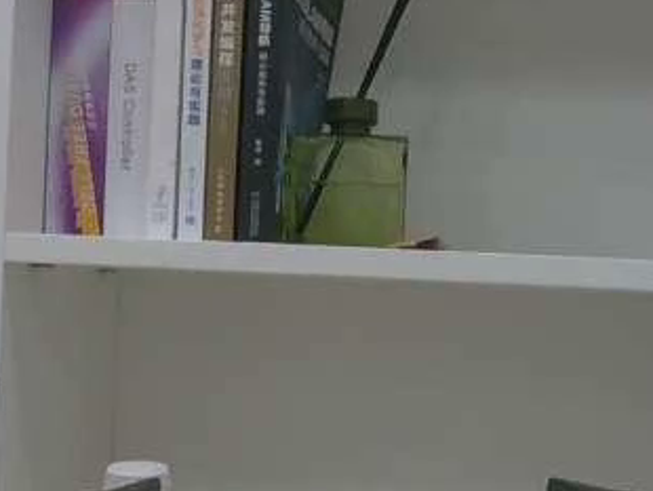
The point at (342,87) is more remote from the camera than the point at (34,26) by 7.8 in.
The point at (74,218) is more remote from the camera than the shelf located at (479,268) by 3.2 in.
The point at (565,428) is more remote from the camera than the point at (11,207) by 7.6 in.
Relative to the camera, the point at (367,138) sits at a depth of 24.2 in.
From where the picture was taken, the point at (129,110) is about 22.5 in away.
